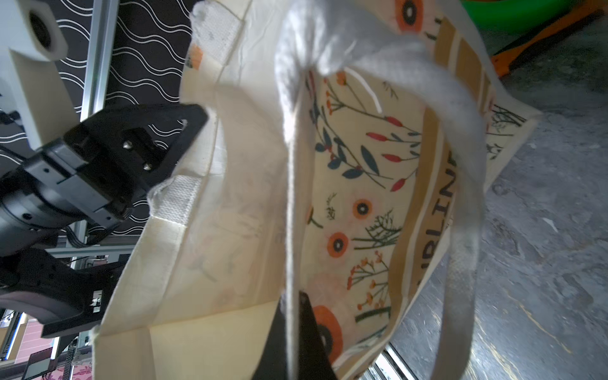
Can you tell how far pixel (45, 67) is from the camera? About 149 mm.
Compute the depth of pixel (147, 50) in camera coordinates. About 415 mm.
What's the camera's distance to pixel (218, 102)? About 196 mm.
How far is pixel (45, 67) located from pixel (175, 239)? About 152 mm.
depth from camera for pixel (109, 134) About 161 mm.
Does the gap between the lens and pixel (222, 54) exceed 90 mm? Yes.
How far is pixel (533, 50) from me, looking through this camera? About 238 mm.
What's the z-distance of pixel (175, 239) from the camera? About 204 mm.
